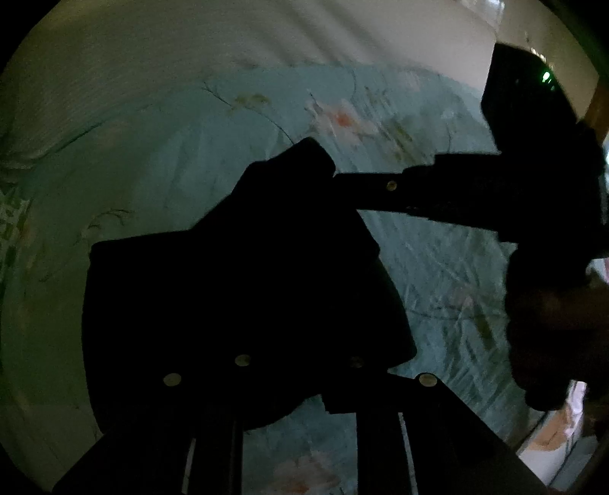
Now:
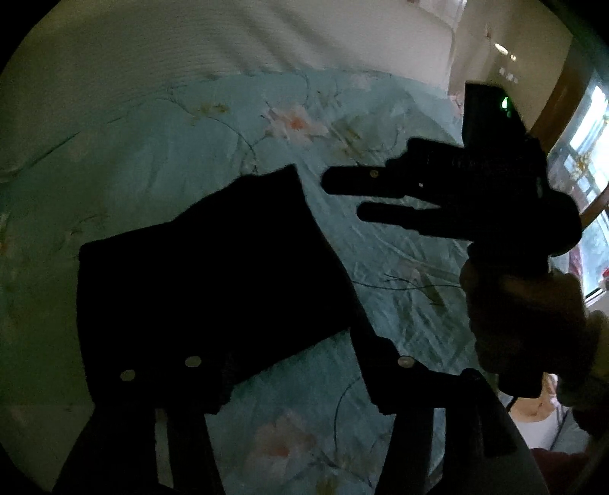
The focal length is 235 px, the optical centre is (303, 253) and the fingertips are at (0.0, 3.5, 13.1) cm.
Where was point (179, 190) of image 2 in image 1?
[211, 187]
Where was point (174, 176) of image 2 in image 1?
[207, 172]
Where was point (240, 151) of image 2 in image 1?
[281, 147]
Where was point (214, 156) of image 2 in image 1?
[251, 151]
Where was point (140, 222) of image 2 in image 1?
[165, 221]
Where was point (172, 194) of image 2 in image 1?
[204, 190]
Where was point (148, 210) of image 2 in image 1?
[175, 208]
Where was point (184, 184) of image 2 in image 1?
[215, 181]
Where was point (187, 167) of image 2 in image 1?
[221, 163]
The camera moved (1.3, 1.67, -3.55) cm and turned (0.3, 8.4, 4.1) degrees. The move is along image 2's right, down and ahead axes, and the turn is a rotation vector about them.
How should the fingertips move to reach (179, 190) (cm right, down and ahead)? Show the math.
Match in image 1: (211, 187)
Lens distortion: too large to triangulate
Estimated depth ≈ 25.0 cm
Right of the camera ≈ -15.0 cm
Down from the camera ≈ -7.7 cm
Offset = (right, down, depth) − fingertips = (-15.0, -7.7, 25.0) − (0.0, 3.5, 13.1) = (-15.0, -11.2, 11.9) cm
Would closing now pinch that exact spot? no
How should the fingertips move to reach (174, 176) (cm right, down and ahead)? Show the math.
Match in image 1: (207, 172)
Lens distortion: too large to triangulate
Estimated depth ≈ 25.4 cm
Right of the camera ≈ -16.3 cm
Down from the camera ≈ -9.8 cm
Offset = (right, down, depth) − fingertips = (-16.3, -9.8, 25.4) − (0.0, 3.5, 13.1) = (-16.3, -13.3, 12.3) cm
Would closing now pinch that exact spot? no
